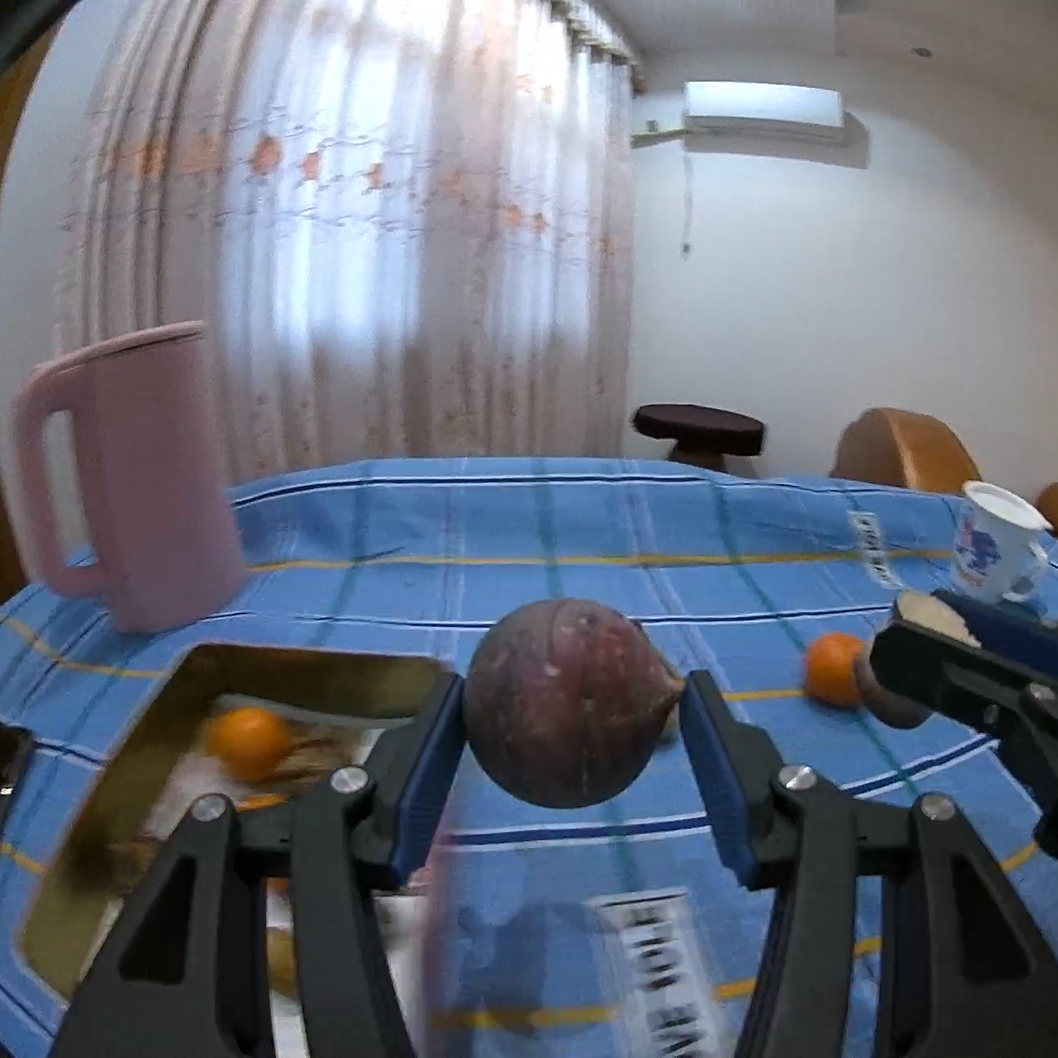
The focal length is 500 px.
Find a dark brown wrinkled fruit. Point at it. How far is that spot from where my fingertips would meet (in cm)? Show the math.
Where the fingertips would meet: pixel (572, 686), depth ~ 13.1 cm
Dark brown wrinkled fruit: pixel (571, 696), depth ~ 9.6 cm
Forward = object depth - fingertip depth = 9.6 - 13.1 = -3.5 cm
Right of the fingertips ~ 0.0 cm
Down from the fingertips ~ -0.7 cm
Distance = sqrt(forward**2 + right**2 + down**2) = sqrt((-3.5)**2 + 0.0**2 + (-0.7)**2) = 3.6 cm
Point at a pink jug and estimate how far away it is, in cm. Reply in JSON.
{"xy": [150, 541], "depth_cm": 25.4}
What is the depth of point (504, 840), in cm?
17.8
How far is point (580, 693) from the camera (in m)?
0.097
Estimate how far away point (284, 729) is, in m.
0.191
